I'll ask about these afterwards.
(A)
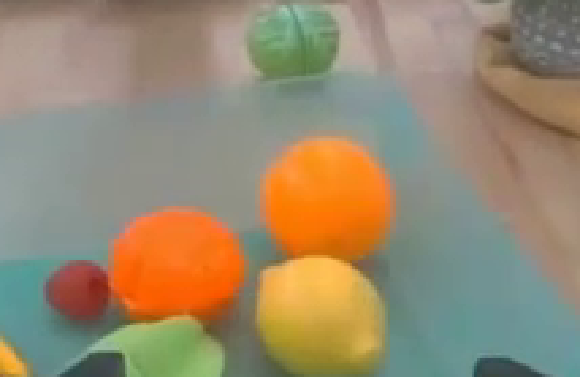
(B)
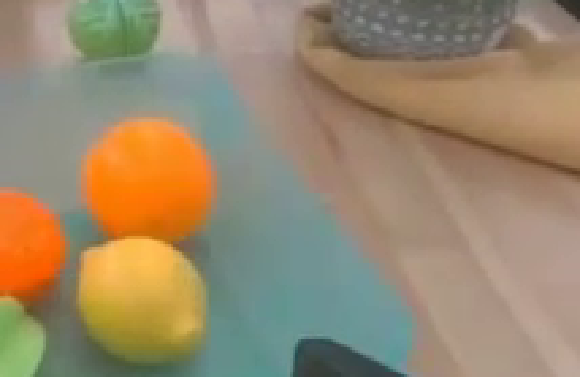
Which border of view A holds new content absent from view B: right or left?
Left
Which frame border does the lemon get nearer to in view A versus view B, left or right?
Right
